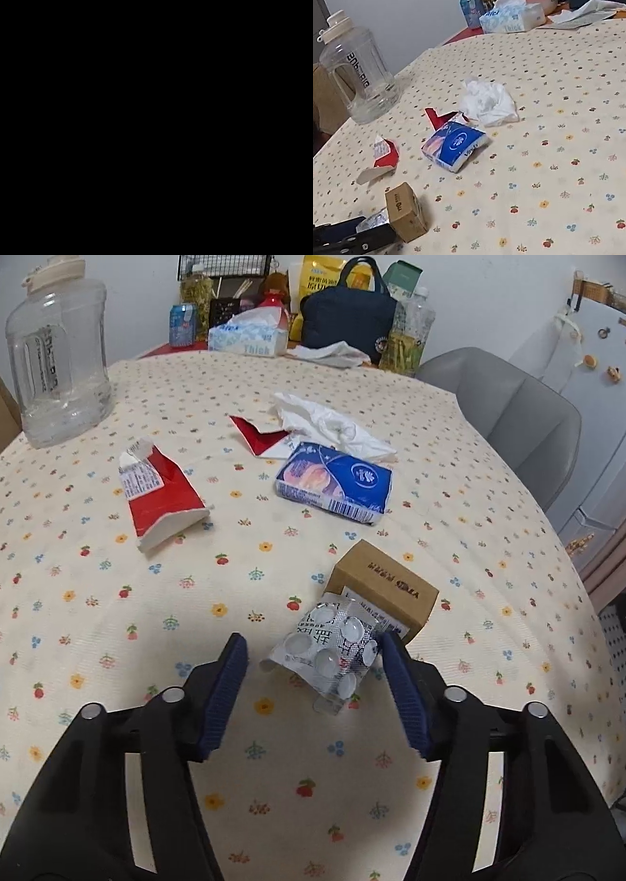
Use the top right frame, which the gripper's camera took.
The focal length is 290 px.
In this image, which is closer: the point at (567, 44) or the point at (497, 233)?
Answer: Comparing the point at (567, 44) with the point at (497, 233), the nearer to the camera is the point at (497, 233).
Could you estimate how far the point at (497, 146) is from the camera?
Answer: The distance from the camera to the point at (497, 146) is 31.6 centimetres.
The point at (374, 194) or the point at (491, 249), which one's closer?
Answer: Of the point at (491, 249) and the point at (374, 194), the camera is closer to the point at (491, 249).
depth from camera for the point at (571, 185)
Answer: The depth of the point at (571, 185) is 22.9 centimetres.
